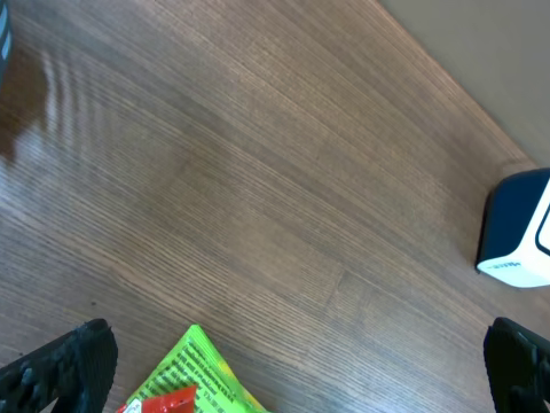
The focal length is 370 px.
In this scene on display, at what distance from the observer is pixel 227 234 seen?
0.295 m

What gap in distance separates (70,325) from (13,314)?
0.031 metres

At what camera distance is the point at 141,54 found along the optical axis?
0.958 ft

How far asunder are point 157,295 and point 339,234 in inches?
6.34

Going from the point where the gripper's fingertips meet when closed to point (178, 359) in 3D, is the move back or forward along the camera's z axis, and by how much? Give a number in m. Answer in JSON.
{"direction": "forward", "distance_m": 0.143}

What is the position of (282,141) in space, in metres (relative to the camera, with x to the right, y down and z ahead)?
(0.007, -0.057, 0.328)

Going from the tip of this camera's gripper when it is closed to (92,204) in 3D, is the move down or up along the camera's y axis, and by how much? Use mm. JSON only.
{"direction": "up", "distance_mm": 35}

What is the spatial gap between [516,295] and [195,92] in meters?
0.419

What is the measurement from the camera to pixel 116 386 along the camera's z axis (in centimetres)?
24.8

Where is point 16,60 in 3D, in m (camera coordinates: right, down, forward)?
(-0.171, -0.097, 0.258)

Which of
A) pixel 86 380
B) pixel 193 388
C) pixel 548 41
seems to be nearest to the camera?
pixel 86 380

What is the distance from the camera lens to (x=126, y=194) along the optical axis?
271 millimetres

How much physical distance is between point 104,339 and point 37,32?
259 millimetres

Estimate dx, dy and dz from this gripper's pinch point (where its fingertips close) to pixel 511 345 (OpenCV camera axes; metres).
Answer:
(0.047, -0.003, -0.016)

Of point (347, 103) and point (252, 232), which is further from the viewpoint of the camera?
point (347, 103)

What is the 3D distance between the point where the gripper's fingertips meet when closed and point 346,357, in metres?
0.249

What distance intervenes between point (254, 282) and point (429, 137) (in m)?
0.257

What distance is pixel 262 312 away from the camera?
295 mm

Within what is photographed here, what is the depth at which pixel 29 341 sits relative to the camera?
0.234m

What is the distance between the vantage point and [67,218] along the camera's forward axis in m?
0.253

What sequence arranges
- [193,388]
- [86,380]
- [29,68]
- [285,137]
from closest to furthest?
[86,380] → [193,388] → [29,68] → [285,137]

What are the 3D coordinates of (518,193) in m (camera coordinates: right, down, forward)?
(0.260, -0.014, 0.376)

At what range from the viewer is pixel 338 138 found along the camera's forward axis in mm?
353

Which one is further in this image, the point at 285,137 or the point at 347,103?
the point at 347,103

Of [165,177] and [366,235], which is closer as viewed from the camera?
[165,177]

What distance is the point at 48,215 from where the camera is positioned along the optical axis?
0.250 m

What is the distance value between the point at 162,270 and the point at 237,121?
134mm
